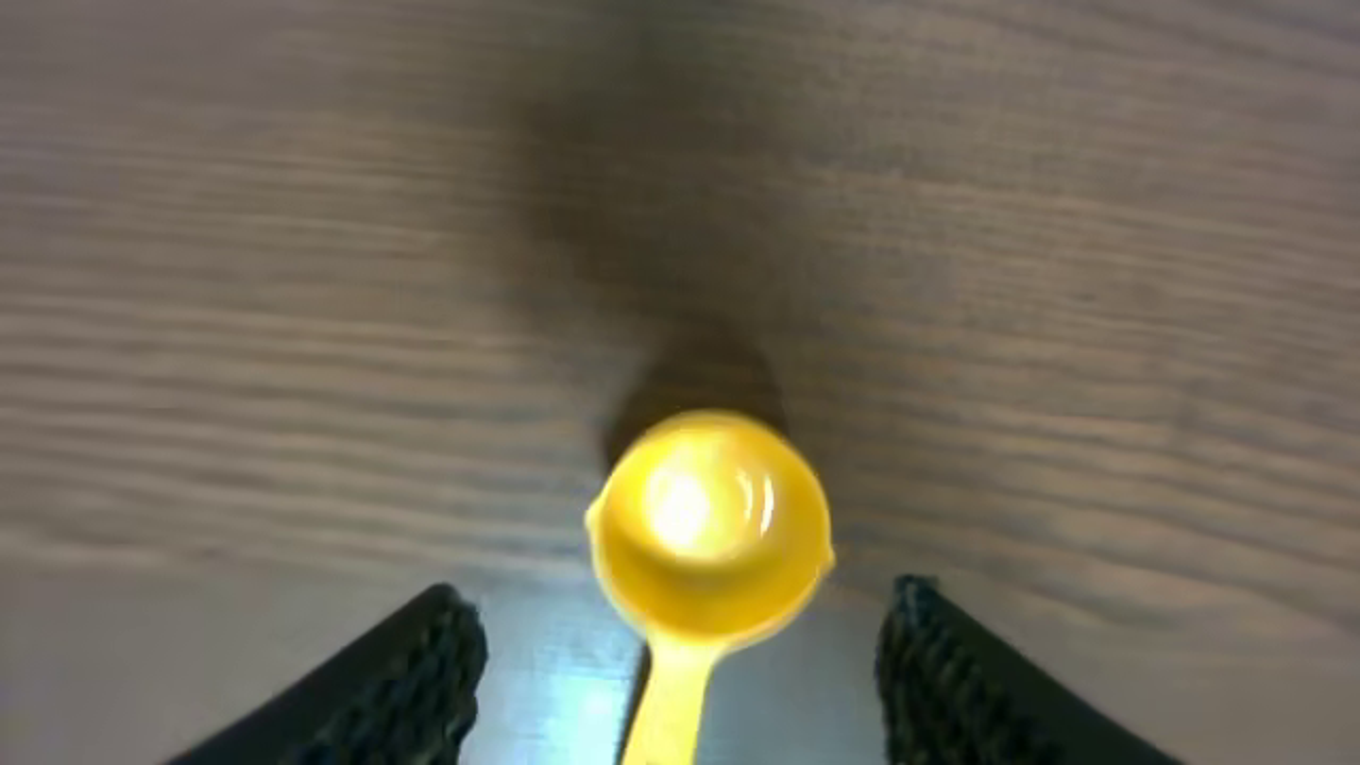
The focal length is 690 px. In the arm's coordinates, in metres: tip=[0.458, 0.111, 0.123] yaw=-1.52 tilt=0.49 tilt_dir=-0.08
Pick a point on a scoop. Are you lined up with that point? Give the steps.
Scoop: at (708, 528)
Going straight down, the gripper lands at: (656, 511)
Error right in the image ≈ 0.016 m
Error up in the image ≈ -0.006 m
Image right, in the arm's axes = (cos(yaw), sin(yaw)) = (cos(-1.52), sin(-1.52)) = (0.051, -0.999)
Image up, in the arm's axes = (-sin(yaw), cos(yaw)) = (0.999, 0.051)
Move = error right * image right + error up * image up = 0.016 * (0.051, -0.999) + (-0.006) * (0.999, 0.051) = (-0.005, -0.016) m
New position = tip + move = (0.458, 0.111) + (-0.005, -0.016) = (0.453, 0.095) m
Distance to move = sqrt((-0.005)^2 + (-0.016)^2) = 0.017 m
Lined up (within 0.02 m)? 0.017 < 0.02, so yes
